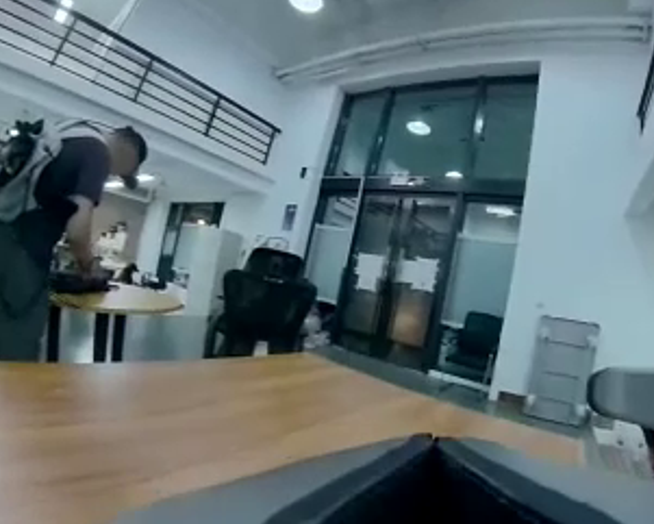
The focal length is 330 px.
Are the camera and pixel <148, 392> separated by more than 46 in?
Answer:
no
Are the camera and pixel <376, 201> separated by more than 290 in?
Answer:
no
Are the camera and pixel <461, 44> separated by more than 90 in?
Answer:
yes
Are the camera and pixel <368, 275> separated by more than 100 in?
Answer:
yes
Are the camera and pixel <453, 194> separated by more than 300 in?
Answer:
no
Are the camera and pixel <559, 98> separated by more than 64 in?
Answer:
yes
